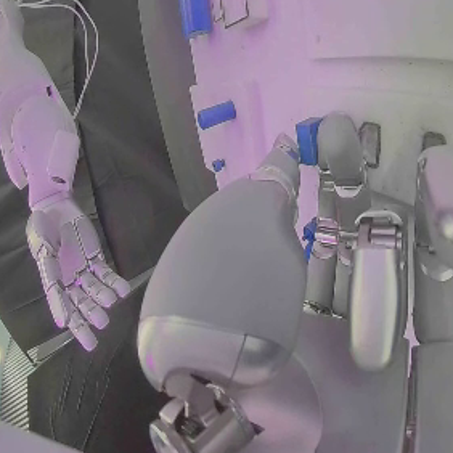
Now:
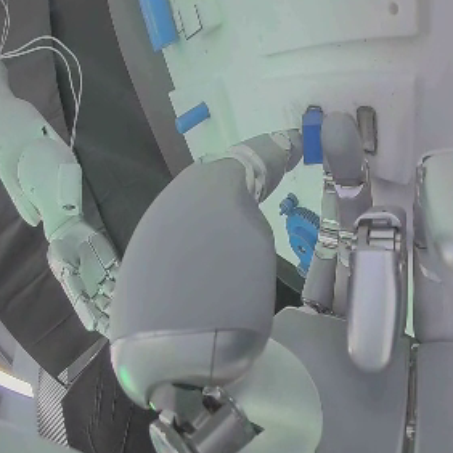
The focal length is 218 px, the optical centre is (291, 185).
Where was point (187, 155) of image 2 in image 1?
[198, 156]
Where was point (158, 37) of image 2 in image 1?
[190, 23]
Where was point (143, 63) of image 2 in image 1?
[165, 52]
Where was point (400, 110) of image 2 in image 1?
out of view
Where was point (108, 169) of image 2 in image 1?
[110, 155]
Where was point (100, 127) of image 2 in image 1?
[109, 111]
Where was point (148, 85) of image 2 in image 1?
[166, 77]
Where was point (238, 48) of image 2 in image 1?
[284, 48]
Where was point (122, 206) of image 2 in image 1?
[119, 196]
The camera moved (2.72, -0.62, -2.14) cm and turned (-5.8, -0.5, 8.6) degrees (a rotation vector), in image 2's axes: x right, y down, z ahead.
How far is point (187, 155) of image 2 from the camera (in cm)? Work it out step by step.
Same point in image 1: (198, 156)
Lens distortion: too large to triangulate
Depth by eye ≈ 40.1 cm
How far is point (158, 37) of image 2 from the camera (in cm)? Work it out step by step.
Same point in image 1: (190, 23)
Lens distortion: too large to triangulate
Depth by eye ≈ 20.7 cm
